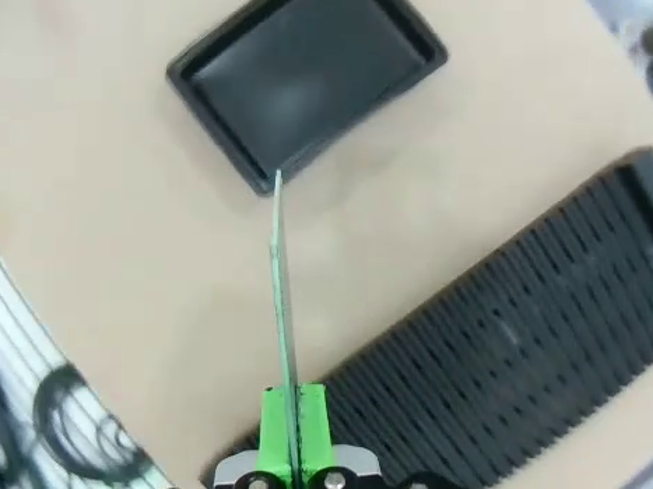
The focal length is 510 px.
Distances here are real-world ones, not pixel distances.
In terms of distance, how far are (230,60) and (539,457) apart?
1.505ft

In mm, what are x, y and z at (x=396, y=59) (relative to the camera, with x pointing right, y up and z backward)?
(58, 156, -406)

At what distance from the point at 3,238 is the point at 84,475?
35.6 cm

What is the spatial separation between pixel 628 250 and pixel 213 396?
1.284 ft

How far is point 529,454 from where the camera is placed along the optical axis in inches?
16.01

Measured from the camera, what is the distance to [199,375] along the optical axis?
0.434 metres

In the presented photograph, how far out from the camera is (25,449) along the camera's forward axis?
0.595 m

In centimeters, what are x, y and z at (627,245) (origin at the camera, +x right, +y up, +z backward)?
(26.0, 0.4, -38.7)

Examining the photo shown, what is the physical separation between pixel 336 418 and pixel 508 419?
0.496 ft

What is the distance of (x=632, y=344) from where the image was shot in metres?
0.394

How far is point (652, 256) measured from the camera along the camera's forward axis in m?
0.384

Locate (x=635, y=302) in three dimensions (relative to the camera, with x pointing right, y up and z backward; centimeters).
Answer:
(27.4, -4.6, -39.0)

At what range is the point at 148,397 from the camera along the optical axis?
0.437 metres

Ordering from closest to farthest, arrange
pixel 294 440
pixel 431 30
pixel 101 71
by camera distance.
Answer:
pixel 294 440 < pixel 431 30 < pixel 101 71

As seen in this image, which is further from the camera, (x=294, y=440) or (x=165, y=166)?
(x=165, y=166)

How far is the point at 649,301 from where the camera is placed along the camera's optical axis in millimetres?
389

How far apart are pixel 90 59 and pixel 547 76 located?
0.411 meters

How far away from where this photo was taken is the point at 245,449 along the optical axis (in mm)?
423

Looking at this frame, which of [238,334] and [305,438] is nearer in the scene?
[305,438]

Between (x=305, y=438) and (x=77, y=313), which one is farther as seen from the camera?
(x=77, y=313)

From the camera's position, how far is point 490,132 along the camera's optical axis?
1.345 feet

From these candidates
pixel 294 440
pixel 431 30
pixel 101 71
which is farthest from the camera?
pixel 101 71

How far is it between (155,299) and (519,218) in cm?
32.4
